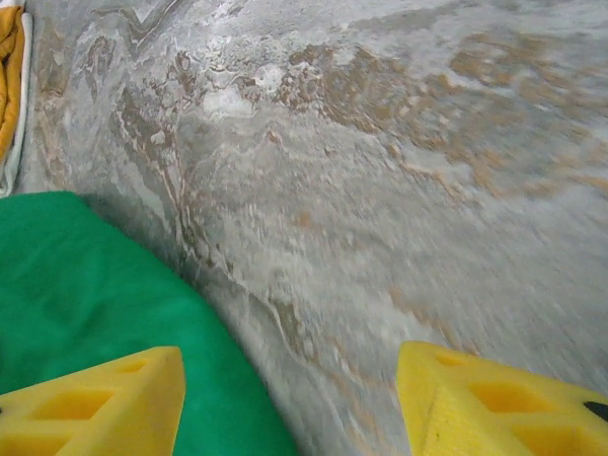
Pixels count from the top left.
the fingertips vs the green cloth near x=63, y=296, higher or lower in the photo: lower
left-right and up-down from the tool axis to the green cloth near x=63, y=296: left by 10.6 cm, then down by 4.3 cm
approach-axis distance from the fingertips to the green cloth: 8.3 cm
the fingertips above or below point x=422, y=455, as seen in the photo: above
